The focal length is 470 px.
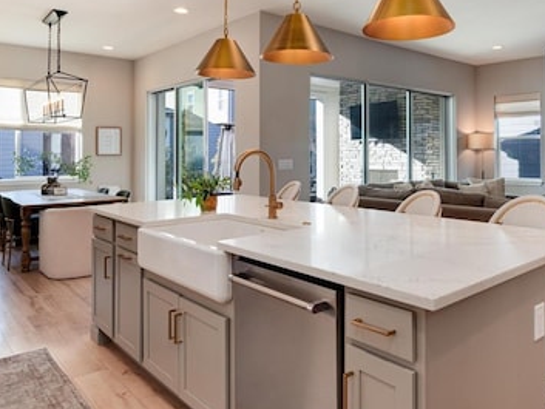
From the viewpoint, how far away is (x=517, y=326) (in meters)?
1.54

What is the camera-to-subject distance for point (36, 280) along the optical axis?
5158 mm

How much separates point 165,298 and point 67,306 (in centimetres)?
218

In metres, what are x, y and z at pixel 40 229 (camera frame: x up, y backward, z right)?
(-0.22, -5.24, -2.29)

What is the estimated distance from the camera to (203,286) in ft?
6.76

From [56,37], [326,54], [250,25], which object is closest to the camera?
[326,54]

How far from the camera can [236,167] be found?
8.98 ft

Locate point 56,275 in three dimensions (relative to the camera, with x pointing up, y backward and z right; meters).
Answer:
(-0.67, -5.15, -2.09)

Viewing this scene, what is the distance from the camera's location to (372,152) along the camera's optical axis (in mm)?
6911

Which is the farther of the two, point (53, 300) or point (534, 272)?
point (53, 300)

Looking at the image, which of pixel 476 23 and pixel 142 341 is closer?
pixel 142 341

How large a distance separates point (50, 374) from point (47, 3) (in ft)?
13.5

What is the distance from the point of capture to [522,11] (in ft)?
16.5

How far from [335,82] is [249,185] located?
6.41ft

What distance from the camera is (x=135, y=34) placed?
6693 millimetres

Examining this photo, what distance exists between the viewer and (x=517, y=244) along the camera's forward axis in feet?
5.63

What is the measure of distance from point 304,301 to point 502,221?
1452 millimetres

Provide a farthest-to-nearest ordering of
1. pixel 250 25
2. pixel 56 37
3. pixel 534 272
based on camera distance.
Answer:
1. pixel 56 37
2. pixel 250 25
3. pixel 534 272

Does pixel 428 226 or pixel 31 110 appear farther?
pixel 31 110

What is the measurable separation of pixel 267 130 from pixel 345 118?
1.66 metres

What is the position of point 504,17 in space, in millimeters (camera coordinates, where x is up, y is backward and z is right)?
(2311, -5280, 2863)

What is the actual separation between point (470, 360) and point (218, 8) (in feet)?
16.2

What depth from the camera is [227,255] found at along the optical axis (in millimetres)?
1936
